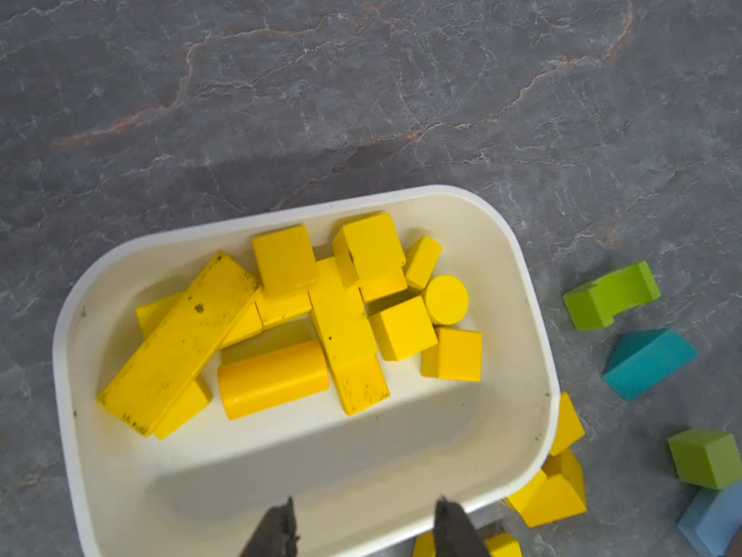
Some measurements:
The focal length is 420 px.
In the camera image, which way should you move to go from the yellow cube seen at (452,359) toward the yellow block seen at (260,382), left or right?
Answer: Left
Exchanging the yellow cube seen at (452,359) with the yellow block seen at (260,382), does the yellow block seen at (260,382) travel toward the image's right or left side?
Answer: Right
